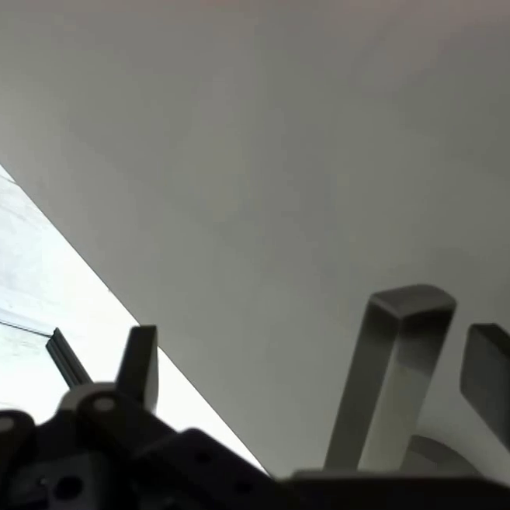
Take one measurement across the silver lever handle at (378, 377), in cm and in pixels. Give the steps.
True size ~ 2.2 cm
Edge pixels: (349, 368), (426, 394)
Size in pixels = sqrt((426 - 349)**2 + (394 - 368)**2) = 81 px
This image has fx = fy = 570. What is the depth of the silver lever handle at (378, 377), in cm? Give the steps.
Distance from the camera = focal length * true size / size in pixels = 570 * 2.2 / 81 = 15.5 cm
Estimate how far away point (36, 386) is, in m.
1.367
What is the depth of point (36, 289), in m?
1.253
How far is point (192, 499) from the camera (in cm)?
8.3
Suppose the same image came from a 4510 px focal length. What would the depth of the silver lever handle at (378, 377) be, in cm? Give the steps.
Distance from the camera = focal length * true size / size in pixels = 4510 * 2.2 / 81 = 122.5 cm
